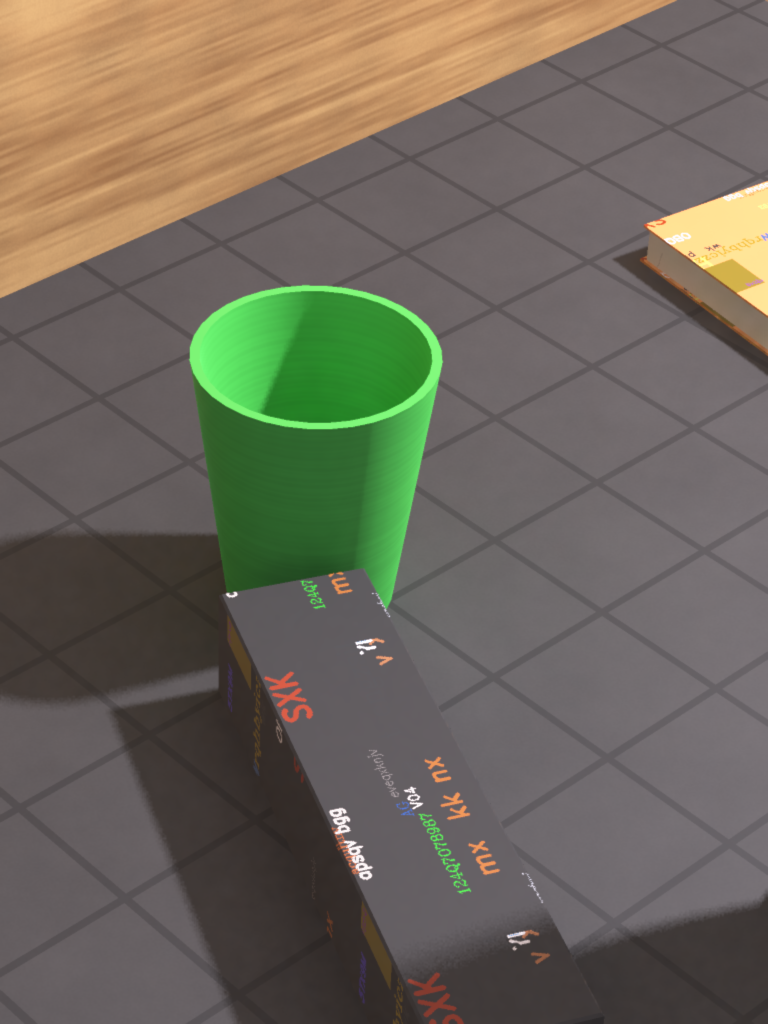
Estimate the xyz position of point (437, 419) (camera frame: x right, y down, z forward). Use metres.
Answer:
(0.018, -0.032, 1.011)

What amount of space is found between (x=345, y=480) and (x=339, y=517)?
15 millimetres

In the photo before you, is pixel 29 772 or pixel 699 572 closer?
pixel 29 772

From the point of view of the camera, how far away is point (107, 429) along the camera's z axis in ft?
3.277

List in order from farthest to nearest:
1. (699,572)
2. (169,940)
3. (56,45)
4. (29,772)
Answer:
(56,45) > (699,572) > (29,772) > (169,940)

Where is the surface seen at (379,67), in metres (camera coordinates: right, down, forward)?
(-0.002, -0.174, 1.147)

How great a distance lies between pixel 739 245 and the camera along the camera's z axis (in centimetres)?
107.8

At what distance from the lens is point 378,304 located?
905mm

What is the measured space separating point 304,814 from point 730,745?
144 millimetres

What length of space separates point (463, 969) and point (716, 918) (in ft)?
0.337

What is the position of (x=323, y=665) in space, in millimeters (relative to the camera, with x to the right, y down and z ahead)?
(-17, 44, 846)

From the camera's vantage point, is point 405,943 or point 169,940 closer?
point 405,943

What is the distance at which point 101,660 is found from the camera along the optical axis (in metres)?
0.903

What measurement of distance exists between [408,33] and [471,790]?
43.3cm

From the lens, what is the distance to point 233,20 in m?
1.076

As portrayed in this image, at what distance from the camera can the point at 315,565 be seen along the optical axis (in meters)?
0.891

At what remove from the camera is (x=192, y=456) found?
989 mm

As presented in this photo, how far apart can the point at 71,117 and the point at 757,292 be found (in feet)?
0.830

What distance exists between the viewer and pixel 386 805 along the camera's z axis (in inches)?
31.51

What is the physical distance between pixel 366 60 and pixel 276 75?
4.8 centimetres

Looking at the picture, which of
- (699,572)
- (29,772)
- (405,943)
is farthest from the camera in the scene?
(699,572)

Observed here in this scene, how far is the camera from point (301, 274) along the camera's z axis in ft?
3.544
